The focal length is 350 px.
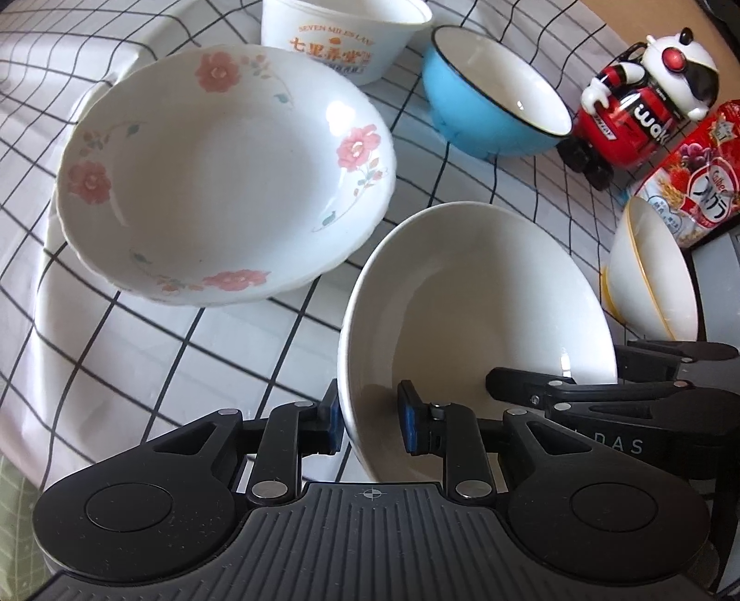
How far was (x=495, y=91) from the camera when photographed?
0.264 m

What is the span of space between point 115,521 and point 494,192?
29.7cm

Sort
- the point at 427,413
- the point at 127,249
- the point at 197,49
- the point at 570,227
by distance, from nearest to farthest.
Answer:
the point at 427,413 → the point at 127,249 → the point at 197,49 → the point at 570,227

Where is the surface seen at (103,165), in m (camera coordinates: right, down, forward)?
(-0.150, -0.078, 0.139)

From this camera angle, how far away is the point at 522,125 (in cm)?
19.4

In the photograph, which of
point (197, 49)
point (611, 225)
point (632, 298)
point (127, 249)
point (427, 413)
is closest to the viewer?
point (427, 413)

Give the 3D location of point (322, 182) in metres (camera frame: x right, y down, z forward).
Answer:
(-0.029, -0.073, 0.195)

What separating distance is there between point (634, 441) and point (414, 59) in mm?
373

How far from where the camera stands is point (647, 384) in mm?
110

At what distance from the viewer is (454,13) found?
26.4cm

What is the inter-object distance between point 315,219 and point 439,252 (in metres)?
0.070

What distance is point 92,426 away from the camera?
121 mm

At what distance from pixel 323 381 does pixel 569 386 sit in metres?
0.120

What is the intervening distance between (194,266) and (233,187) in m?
0.055

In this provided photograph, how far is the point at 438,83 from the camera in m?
0.206

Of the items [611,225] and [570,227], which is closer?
[570,227]

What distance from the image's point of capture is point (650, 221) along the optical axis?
26.0cm

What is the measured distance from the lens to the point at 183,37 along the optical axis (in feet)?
0.585

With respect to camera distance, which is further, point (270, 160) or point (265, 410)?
point (270, 160)

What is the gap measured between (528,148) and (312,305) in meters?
0.194

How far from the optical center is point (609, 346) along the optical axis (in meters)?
0.157

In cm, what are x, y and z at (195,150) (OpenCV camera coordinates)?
(-10.7, -9.4, 17.6)

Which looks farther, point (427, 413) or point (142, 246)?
point (142, 246)
